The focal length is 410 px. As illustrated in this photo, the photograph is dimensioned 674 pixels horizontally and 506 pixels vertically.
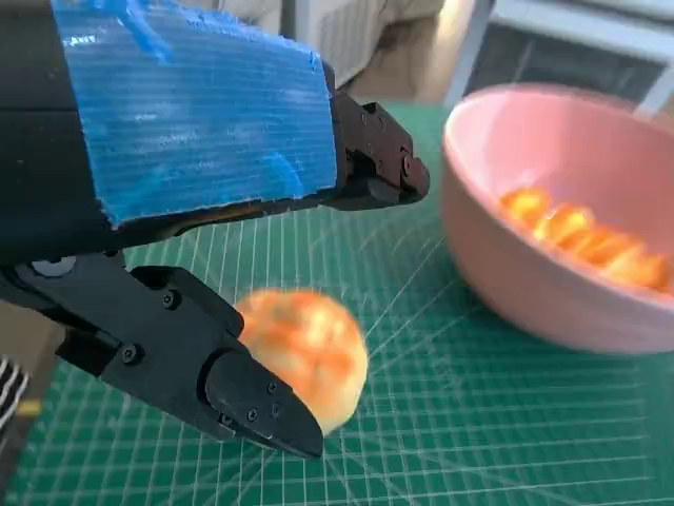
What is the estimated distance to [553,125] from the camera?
29.8 cm

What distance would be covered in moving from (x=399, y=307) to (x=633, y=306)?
128mm

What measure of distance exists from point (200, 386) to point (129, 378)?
15 mm

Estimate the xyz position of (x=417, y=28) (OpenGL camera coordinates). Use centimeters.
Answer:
(52.0, 143.9, -260.4)

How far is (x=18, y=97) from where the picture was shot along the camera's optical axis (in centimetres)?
4.8

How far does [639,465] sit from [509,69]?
125.4cm

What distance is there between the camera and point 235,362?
3.53 inches

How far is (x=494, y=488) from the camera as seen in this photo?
0.638ft

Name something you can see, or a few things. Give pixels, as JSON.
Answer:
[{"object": "bowl", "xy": [558, 242]}, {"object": "bun", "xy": [306, 353]}]

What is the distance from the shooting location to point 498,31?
1149 millimetres

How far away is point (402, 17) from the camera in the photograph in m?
2.388

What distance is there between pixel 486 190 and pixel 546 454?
17.9cm

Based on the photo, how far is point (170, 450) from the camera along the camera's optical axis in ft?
0.620

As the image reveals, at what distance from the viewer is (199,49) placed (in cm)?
6.1

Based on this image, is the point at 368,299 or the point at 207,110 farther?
the point at 368,299

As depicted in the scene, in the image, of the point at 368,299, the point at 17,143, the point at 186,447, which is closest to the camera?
the point at 17,143

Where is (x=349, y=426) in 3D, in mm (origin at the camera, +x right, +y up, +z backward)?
(7, -86, -207)

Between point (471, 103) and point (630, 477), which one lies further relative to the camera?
point (471, 103)
